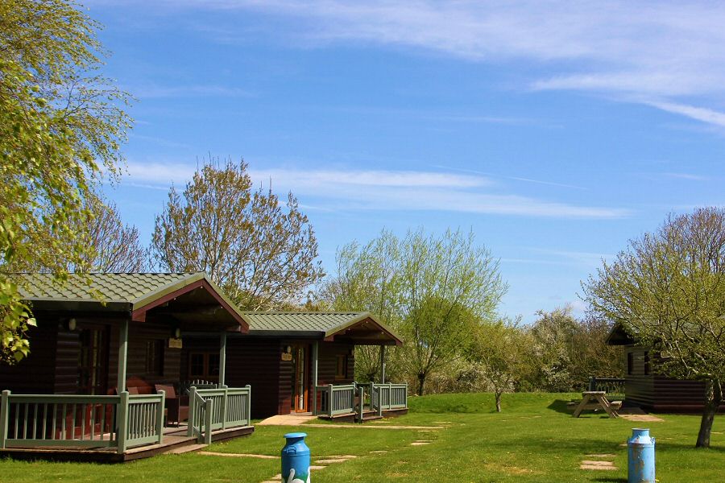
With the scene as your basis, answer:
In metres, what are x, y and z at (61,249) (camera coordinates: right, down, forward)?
(-3.10, 0.09, 8.66)

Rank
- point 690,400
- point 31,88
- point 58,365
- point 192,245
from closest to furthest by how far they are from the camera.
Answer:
1. point 31,88
2. point 58,365
3. point 690,400
4. point 192,245

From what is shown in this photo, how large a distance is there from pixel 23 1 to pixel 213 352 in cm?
1526

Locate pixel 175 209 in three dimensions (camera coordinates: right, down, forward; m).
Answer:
(-8.59, -1.46, 38.50)

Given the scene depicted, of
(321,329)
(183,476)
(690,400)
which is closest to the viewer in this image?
(183,476)

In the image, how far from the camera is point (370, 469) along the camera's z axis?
1302 cm

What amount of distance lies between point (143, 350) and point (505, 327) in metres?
23.9

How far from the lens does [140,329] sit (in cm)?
1848

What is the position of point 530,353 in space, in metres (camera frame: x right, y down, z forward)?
(8.92, 5.97, 44.56)

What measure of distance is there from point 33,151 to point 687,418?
80.0ft

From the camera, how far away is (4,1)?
12.0 meters

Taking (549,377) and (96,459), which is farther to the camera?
(549,377)

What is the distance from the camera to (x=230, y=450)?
15.8m

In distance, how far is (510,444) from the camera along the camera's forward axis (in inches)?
663

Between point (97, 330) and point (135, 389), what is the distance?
5.44 ft

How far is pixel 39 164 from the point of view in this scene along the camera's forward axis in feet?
26.1

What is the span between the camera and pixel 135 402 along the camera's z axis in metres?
13.9

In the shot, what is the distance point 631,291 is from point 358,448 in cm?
676

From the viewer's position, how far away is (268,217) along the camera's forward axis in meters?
38.9

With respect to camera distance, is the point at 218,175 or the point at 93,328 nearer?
the point at 93,328

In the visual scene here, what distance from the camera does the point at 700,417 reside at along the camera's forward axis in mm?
27688

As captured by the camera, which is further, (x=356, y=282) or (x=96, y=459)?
(x=356, y=282)

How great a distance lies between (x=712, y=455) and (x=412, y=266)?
2731 centimetres
